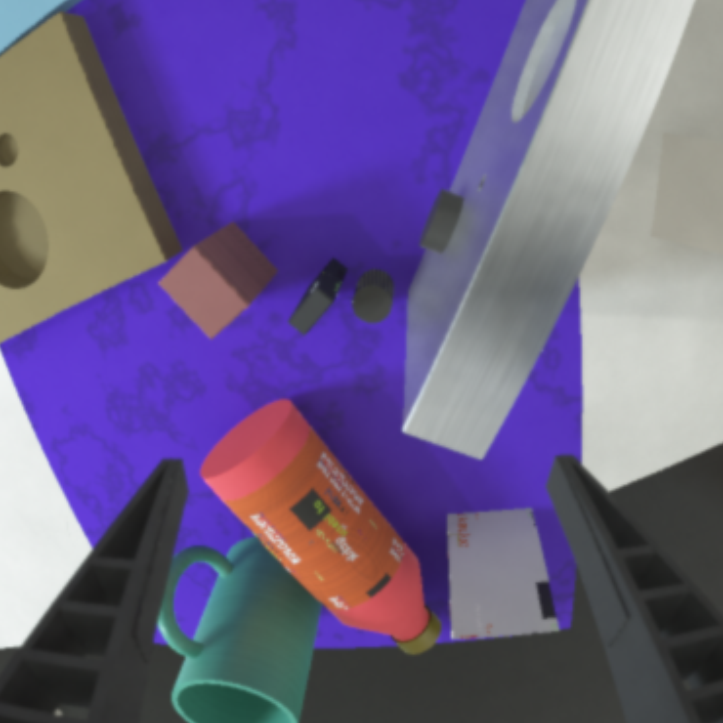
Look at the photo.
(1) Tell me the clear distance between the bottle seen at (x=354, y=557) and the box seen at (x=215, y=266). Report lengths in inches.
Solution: 2.1
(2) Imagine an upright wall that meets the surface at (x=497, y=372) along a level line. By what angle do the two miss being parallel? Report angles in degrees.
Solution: 90
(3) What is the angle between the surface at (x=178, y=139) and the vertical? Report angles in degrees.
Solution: 90
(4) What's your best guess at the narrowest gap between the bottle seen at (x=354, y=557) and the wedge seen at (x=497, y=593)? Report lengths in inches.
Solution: 0.2
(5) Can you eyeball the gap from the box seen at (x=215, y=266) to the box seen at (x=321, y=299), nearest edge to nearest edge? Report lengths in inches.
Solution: 0.6
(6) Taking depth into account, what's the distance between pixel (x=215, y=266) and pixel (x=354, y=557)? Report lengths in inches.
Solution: 6.1
